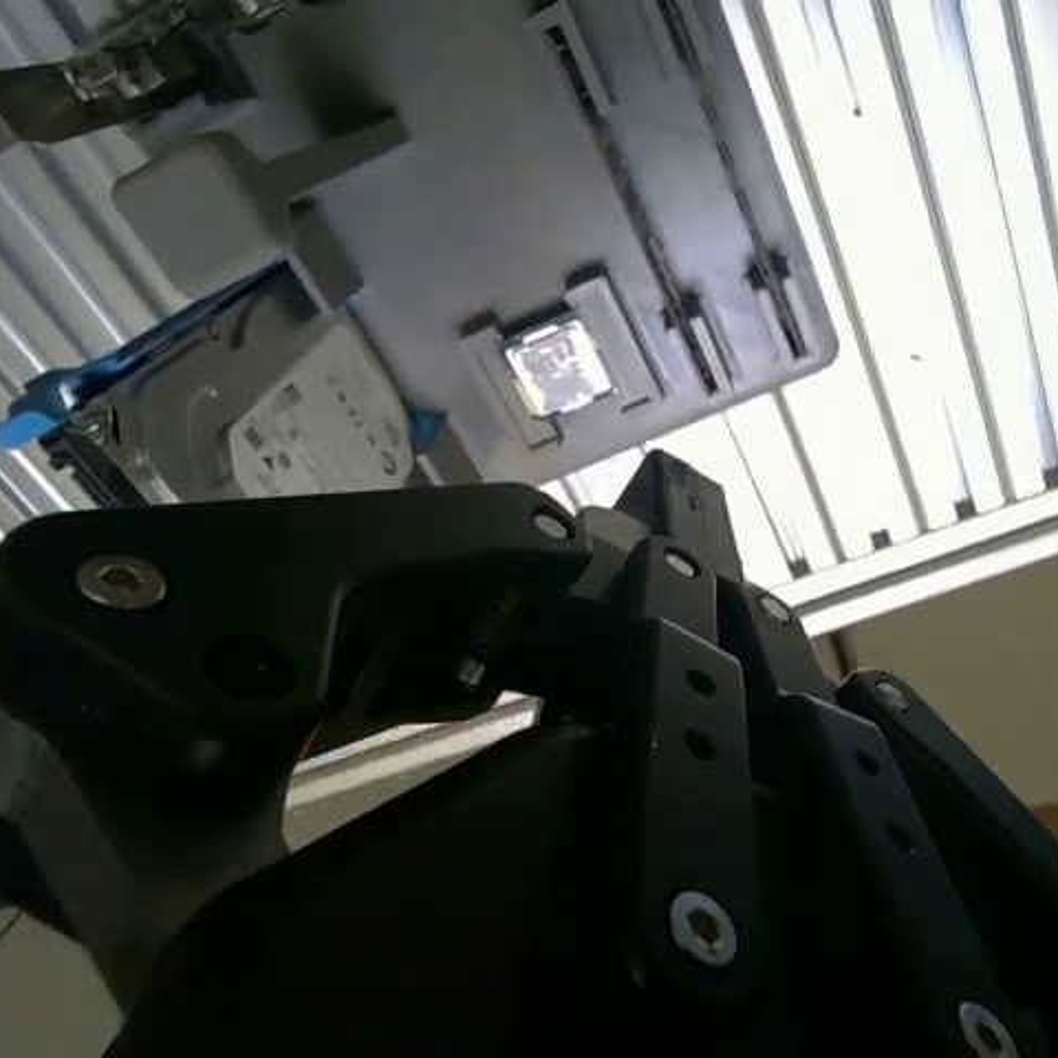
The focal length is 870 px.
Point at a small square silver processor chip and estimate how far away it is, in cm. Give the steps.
Position in the image: (554, 362)
Endpoints: (541, 327), (574, 411)
Apparent size = sqrt((574 - 541)^2 + (411 - 327)^2) = 90 px
Actual size: about 3.5 cm
Depth = focal length * actual size / apparent size = 870 * 3.5 / 90 = 33.8 cm
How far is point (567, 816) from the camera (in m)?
0.077
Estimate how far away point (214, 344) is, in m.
0.257
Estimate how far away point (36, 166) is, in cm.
32.2
